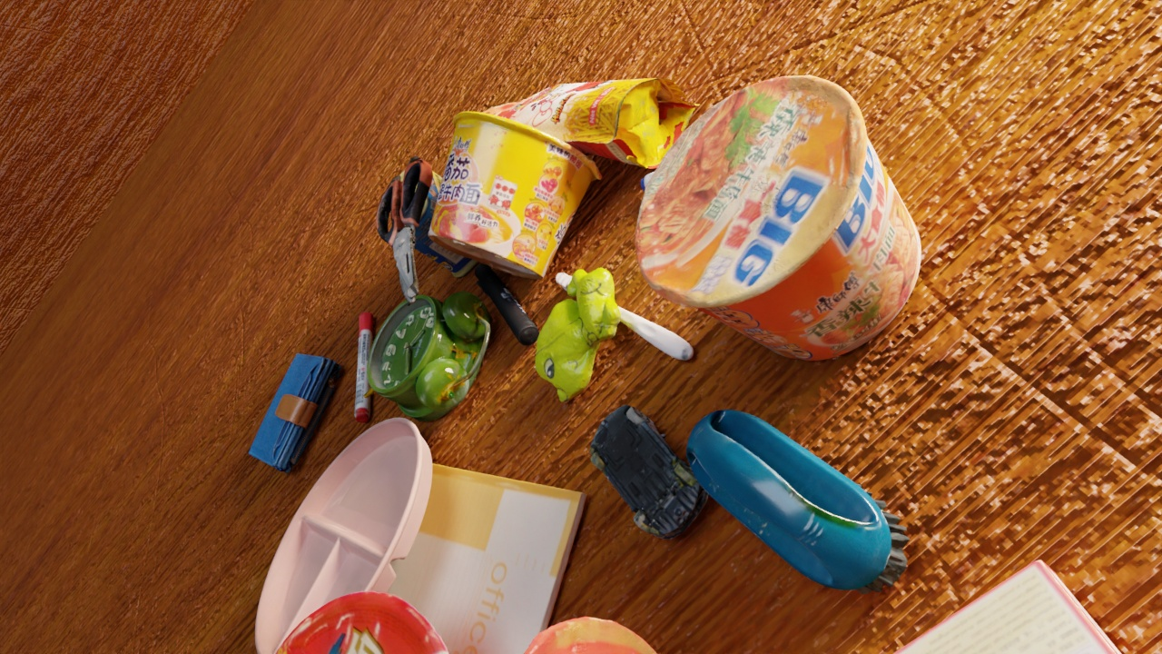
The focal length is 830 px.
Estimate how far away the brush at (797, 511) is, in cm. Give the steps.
Edges: (692, 429), (898, 579)
Real size parallel to the image plane ≈ 13.9 cm
Size in pixels = √((898 - 692)² + (579 - 429)²) = 255 px
Depth = focal length × real size / size in pixels = 830 × 13.9 / 255 = 45.2 cm
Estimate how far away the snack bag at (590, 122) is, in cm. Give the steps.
Edges: (486, 110), (664, 155)
Real size parallel to the image plane ≈ 16.7 cm
Size in pixels = √((664 - 486)² + (155 - 110)²) = 184 px
Depth = focal length × real size / size in pixels = 830 × 16.7 / 184 = 75.3 cm
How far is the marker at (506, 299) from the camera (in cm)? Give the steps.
Edges: (476, 265), (534, 342)
Real size parallel to the image plane ≈ 8.9 cm
Size in pixels = √((534 - 476)² + (342 - 265)²) = 96 px
Depth = focal length × real size / size in pixels = 830 × 8.9 / 96 = 76.9 cm
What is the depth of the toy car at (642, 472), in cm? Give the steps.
Edges: (606, 417), (686, 530)
Real size parallel to the image plane ≈ 9.1 cm
Size in pixels = √((686 - 606)² + (530 - 417)²) = 138 px
Depth = focal length × real size / size in pixels = 830 × 9.1 / 138 = 54.7 cm
